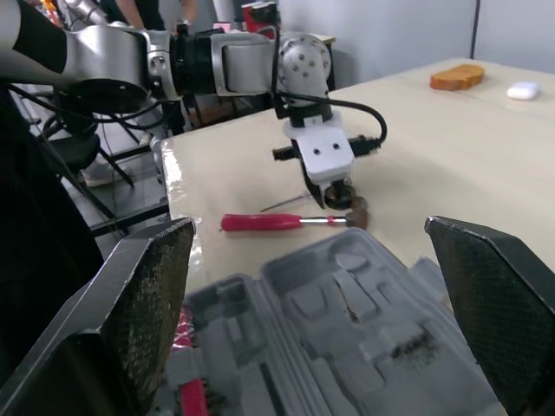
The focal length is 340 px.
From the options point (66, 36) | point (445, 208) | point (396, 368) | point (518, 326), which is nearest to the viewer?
point (518, 326)

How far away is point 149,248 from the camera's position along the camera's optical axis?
70 millimetres

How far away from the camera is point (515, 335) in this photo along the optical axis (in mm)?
64

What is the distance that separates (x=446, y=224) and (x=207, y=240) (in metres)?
0.36

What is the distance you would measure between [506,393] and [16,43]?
0.38 m

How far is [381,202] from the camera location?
1.378 ft

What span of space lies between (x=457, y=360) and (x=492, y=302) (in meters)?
0.21

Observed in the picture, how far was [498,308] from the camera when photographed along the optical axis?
6.9 centimetres

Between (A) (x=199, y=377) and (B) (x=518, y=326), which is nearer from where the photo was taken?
(B) (x=518, y=326)

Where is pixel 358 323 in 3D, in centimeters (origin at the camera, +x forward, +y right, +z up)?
(27.8, 6.7, -9.5)

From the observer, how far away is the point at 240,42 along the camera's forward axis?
0.34 metres

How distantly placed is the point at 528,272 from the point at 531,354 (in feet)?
0.05

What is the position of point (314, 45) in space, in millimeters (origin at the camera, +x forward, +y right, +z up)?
(350, 39, 168)

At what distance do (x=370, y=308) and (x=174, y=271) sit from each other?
0.24 metres

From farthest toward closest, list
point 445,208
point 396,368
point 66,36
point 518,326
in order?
point 445,208 > point 66,36 > point 396,368 > point 518,326

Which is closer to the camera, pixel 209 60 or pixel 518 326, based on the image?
pixel 518 326

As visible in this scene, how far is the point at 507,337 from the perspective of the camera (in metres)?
0.07

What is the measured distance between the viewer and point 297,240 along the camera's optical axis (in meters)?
0.39

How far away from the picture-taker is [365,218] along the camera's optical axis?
388 mm

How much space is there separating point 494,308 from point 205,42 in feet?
1.15

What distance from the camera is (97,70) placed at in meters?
0.32

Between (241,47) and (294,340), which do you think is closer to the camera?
(294,340)

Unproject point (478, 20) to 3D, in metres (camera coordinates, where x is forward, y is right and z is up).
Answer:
(0.833, 0.500, 0.465)
